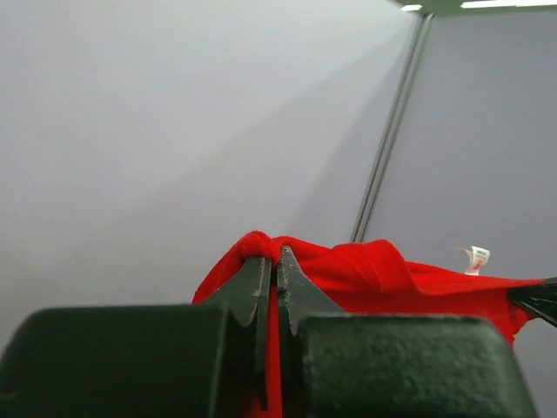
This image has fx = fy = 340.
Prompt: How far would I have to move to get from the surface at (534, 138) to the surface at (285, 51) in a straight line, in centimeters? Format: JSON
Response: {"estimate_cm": 56}

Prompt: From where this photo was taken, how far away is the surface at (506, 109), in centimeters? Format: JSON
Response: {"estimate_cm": 75}

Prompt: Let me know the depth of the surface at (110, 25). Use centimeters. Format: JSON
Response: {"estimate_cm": 50}

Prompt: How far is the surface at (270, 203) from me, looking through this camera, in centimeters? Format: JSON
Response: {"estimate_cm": 81}

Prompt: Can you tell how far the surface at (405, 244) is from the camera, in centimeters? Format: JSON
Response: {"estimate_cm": 94}

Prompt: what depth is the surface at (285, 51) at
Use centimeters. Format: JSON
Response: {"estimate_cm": 68}

